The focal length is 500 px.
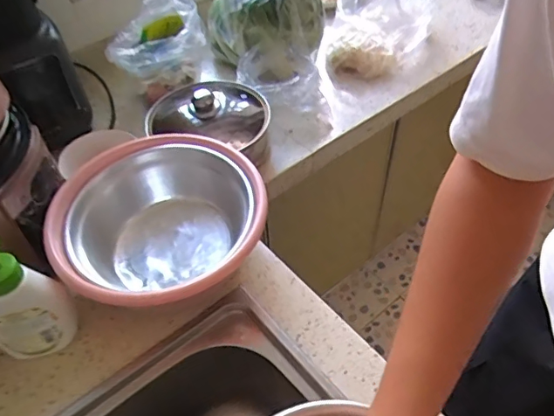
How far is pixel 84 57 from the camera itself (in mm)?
1057

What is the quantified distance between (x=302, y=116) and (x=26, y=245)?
20.18 inches

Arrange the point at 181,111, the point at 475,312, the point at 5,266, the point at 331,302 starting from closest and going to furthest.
the point at 475,312, the point at 5,266, the point at 181,111, the point at 331,302

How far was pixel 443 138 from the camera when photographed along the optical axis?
150.6 cm

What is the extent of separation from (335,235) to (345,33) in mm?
580

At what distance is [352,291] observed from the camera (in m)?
1.552

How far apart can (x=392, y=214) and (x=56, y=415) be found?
1.130 meters

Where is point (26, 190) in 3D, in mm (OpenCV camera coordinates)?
(-314, -21, 627)

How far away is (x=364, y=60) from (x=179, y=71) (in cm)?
36.2

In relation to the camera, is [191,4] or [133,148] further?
[191,4]

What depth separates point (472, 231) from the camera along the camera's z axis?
421 millimetres

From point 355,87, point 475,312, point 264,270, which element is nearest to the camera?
point 475,312

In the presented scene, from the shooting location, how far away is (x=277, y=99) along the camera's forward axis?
90.5 cm

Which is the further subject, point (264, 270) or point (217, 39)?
point (217, 39)

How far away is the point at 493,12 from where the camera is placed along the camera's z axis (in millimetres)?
1120

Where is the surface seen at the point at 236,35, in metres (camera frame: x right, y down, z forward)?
(-0.076, -0.328, 0.953)

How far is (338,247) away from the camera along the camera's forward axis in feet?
4.739

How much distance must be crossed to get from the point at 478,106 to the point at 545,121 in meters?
0.050

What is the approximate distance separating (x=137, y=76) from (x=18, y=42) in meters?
0.199

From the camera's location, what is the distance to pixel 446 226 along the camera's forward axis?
0.422 meters

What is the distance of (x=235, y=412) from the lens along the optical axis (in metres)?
0.746

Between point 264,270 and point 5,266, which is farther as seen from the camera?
point 264,270

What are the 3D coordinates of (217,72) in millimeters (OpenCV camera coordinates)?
(-125, -285, 1058)
